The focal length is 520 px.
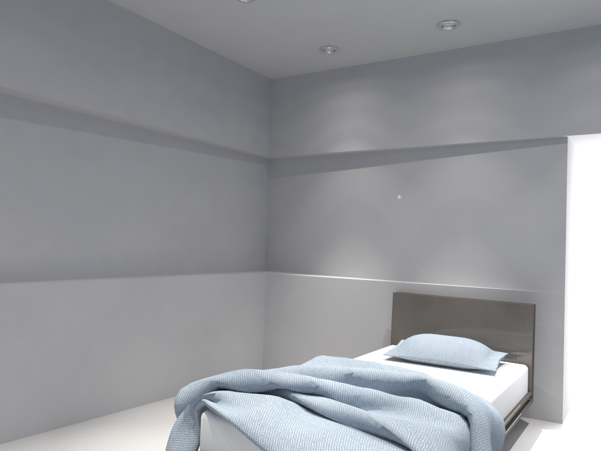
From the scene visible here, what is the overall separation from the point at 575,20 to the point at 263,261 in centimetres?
322

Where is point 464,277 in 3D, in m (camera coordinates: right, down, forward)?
(1.27, 0.40, 4.02)

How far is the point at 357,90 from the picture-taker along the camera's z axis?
4524 mm

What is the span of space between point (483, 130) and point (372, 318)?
1714 millimetres

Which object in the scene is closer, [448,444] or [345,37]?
[448,444]

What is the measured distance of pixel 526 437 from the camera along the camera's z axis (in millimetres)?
3315

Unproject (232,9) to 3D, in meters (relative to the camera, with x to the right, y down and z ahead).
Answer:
(-0.46, -1.46, 3.52)

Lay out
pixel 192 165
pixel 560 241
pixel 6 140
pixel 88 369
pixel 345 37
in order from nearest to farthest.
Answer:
pixel 6 140, pixel 88 369, pixel 560 241, pixel 345 37, pixel 192 165

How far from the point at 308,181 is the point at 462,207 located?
146 cm

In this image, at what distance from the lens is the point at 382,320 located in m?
4.23

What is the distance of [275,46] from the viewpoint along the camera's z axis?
164 inches

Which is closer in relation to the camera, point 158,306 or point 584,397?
point 158,306

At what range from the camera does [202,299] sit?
163 inches

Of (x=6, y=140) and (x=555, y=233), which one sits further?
(x=555, y=233)

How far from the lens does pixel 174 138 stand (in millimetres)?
4115

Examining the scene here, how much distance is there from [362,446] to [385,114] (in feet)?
10.0

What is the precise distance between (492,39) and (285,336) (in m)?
2.94

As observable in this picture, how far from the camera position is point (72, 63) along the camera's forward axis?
3.23 meters

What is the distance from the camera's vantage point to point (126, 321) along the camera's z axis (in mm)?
3578

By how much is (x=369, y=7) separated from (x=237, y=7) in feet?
2.88

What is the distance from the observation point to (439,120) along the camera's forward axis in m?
4.13

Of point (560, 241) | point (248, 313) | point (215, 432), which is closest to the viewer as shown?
point (215, 432)

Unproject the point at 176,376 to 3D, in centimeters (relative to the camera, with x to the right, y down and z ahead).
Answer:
(-93, 114, 393)
